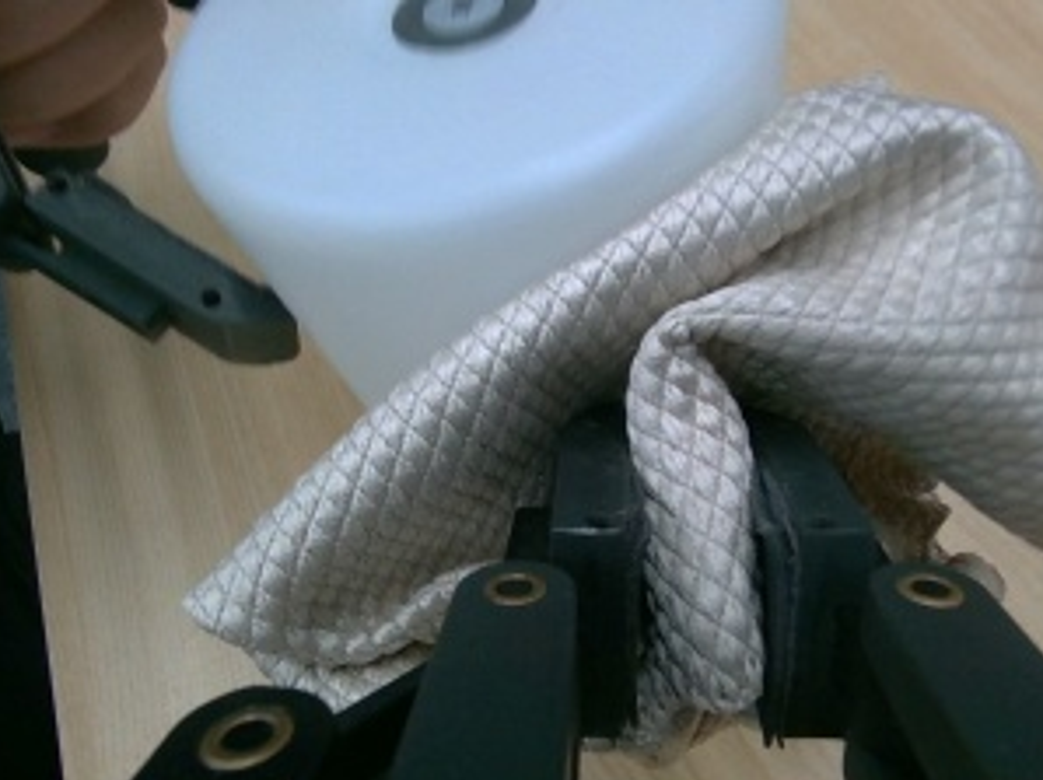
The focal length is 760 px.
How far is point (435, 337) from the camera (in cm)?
8.2
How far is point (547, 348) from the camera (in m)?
0.083
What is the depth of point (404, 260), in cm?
8.6
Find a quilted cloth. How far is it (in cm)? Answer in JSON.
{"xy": [841, 292], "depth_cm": 8.2}
